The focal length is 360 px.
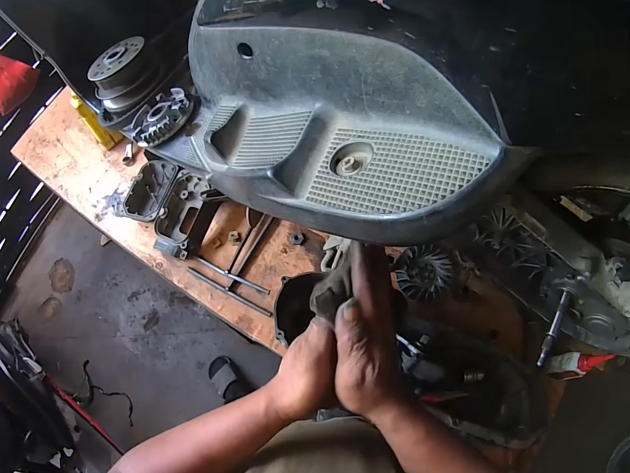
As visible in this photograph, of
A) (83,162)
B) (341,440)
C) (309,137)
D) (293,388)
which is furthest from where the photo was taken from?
(83,162)

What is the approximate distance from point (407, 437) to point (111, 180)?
2.635ft

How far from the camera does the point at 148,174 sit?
0.712 metres

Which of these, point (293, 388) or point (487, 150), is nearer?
point (487, 150)

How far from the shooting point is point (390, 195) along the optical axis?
0.633ft

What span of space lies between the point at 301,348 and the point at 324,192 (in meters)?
0.137

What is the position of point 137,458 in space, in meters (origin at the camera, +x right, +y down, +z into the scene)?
(-0.182, 0.231, 0.283)

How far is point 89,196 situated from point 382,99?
0.780m

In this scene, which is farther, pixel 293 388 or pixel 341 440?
pixel 341 440

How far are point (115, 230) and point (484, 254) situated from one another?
71.4 centimetres

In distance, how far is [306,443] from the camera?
13.33 inches

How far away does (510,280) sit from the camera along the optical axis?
0.439 metres

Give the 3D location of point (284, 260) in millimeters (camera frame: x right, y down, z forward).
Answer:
(-57, 46, 663)

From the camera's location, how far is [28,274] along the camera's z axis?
1.357 m

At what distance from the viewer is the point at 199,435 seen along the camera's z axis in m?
0.288

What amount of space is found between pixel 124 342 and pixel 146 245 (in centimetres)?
86.1

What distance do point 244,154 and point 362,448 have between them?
0.324 meters

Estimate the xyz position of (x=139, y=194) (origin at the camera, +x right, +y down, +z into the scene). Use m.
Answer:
(-0.368, -0.093, 0.682)

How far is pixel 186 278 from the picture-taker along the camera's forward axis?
647mm

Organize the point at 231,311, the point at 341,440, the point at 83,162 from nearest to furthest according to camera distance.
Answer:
the point at 341,440 < the point at 231,311 < the point at 83,162

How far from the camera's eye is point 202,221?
2.256ft

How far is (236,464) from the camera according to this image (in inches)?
11.44

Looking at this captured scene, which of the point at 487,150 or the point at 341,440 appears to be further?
the point at 341,440
